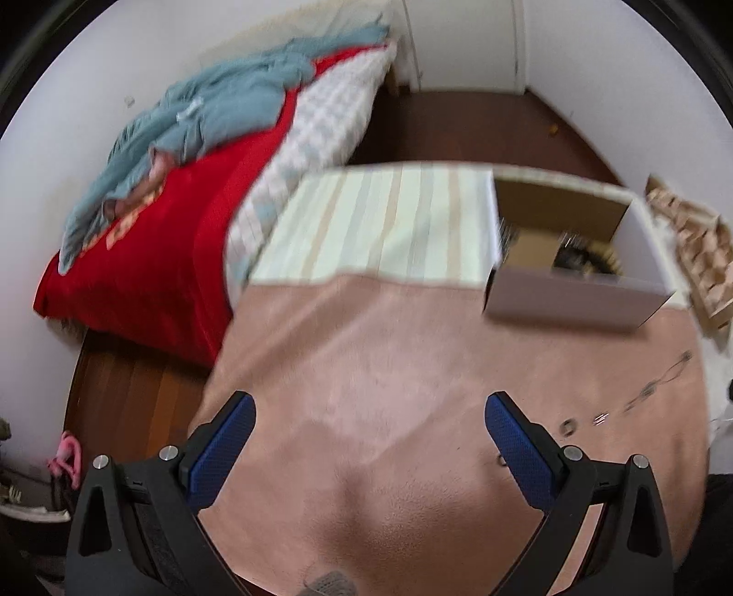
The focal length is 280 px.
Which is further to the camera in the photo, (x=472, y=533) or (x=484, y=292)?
(x=484, y=292)

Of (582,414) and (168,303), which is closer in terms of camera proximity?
(582,414)

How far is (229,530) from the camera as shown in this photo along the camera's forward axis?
176 millimetres

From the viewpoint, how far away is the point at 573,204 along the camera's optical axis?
8.80 inches

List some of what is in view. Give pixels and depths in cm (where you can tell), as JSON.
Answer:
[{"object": "small ring", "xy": [570, 427]}, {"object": "red blanket", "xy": [174, 238], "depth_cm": 32.3}, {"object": "thin silver chain", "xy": [651, 390]}, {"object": "open white cardboard box", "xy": [568, 302], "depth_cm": 18.9}, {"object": "pink cloth", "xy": [389, 366], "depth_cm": 23.4}, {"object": "striped cloth", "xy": [389, 225], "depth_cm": 31.6}]

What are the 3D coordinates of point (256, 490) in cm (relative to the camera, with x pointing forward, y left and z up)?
(19.6, 9.8, -15.7)

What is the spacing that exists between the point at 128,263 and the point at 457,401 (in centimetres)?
53.9

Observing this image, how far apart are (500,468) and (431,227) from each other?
9.67 inches

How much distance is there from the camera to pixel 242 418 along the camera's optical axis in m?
0.093

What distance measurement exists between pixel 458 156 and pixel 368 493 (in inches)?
52.21

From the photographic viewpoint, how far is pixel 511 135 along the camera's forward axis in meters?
1.151

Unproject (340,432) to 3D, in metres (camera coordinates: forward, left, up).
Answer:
(0.213, 0.023, -0.098)

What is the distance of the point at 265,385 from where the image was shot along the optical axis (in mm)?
244

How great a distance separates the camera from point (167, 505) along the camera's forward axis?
4.1 centimetres

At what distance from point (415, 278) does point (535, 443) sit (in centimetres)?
21.6

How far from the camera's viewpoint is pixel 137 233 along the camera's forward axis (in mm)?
373

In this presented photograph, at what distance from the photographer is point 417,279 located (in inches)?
10.64
